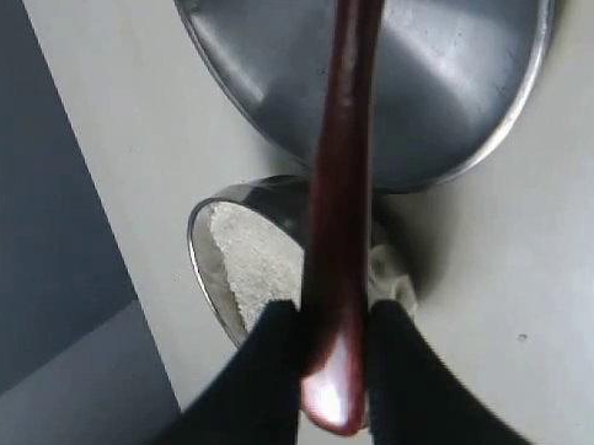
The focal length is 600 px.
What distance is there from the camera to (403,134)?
26.4 centimetres

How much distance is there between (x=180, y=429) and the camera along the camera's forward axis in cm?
7.8

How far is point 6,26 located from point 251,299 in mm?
608

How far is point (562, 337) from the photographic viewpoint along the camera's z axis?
265mm

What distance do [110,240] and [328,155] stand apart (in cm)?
98.0

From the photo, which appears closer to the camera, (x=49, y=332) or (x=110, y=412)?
(x=49, y=332)

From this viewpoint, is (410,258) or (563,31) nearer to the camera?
(563,31)

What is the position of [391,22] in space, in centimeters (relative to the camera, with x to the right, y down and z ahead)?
(3.9, -8.2, 24.2)

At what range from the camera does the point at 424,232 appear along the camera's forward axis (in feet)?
0.966

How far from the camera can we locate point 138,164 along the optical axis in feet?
1.677

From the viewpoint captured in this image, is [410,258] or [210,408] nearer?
[210,408]

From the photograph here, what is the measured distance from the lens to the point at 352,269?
0.370ft

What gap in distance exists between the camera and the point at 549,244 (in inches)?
9.57

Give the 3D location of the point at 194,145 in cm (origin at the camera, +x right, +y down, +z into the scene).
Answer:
(-7.0, -5.3, 42.0)

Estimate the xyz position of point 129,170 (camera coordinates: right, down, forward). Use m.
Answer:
(-0.144, -0.046, 0.531)

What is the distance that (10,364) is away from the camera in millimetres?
1011

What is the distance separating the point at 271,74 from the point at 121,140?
0.249 meters

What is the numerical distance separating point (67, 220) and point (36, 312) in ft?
0.533

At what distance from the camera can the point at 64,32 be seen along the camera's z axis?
0.478m

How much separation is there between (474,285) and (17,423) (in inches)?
39.16

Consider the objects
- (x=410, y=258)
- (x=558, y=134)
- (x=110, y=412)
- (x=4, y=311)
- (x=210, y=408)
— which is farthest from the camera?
(x=110, y=412)

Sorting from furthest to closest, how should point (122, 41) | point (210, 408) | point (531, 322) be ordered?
point (122, 41) > point (531, 322) > point (210, 408)

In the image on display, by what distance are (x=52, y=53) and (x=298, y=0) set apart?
0.328 metres
